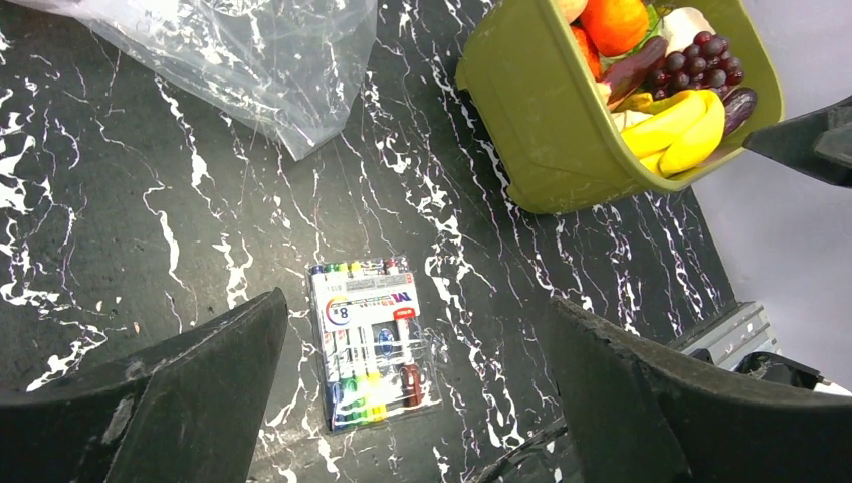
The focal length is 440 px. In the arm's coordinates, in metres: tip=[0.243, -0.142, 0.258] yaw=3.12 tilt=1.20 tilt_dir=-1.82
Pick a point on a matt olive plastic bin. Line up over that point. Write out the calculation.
Matt olive plastic bin: pixel (575, 170)
Where the gripper would land: (269, 336)
Error right in the picture ≈ 0.249 m
Error up in the picture ≈ 0.158 m
Picture right, in the arm's axes = (cos(yaw), sin(yaw)) = (cos(3.12), sin(3.12)) = (-1.000, 0.022)
Picture up, in the arm's axes = (-sin(yaw), cos(yaw)) = (-0.022, -1.000)
Move = error right × picture right + error up × picture up = 0.249 × (-1.000, 0.022) + 0.158 × (-0.022, -1.000) = (-0.252, -0.153) m
New position = tip + move = (0.243, -0.142) + (-0.252, -0.153) = (-0.009, -0.295) m
Distance to move = √((-0.252)² + (-0.153)²) = 0.295 m
Lined up before the move (within 0.02 m)? 0.295 ≥ 0.02, so no
